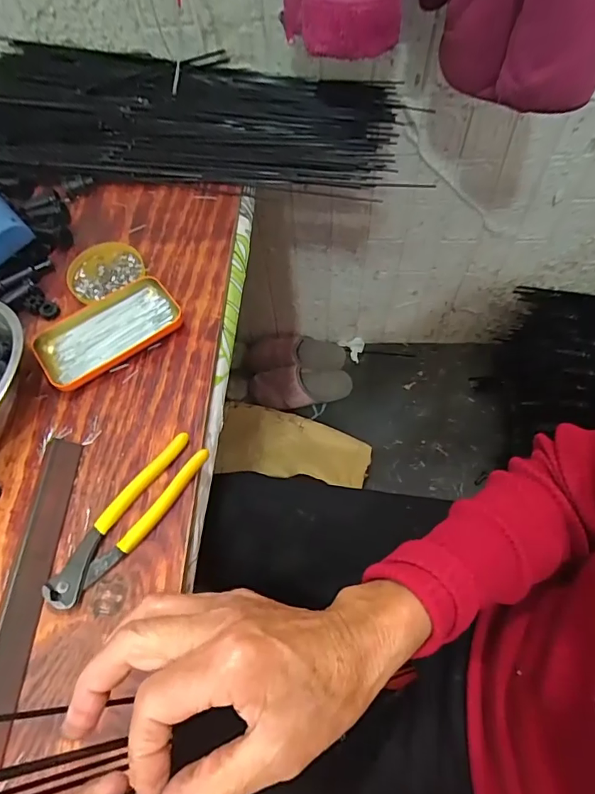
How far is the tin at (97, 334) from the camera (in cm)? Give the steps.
Opposite edges: (42, 371), (171, 296)
Physical size across the line of sight ≈ 15.2 cm
Size in the image = √((171 − 42)² + (371 − 296)²) = 149 px
Focal length ≈ 470 px
Distance = focal length × physical size ÷ size in the image = 470 × 15.2 ÷ 149 = 47.9 cm
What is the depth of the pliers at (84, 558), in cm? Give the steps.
Opposite edges: (203, 449), (52, 608)
Physical size across the line of sight ≈ 18.5 cm
Size in the image = √((203 − 52)² + (608 − 449)²) = 219 px
Distance = focal length × physical size ÷ size in the image = 470 × 18.5 ÷ 219 = 39.7 cm
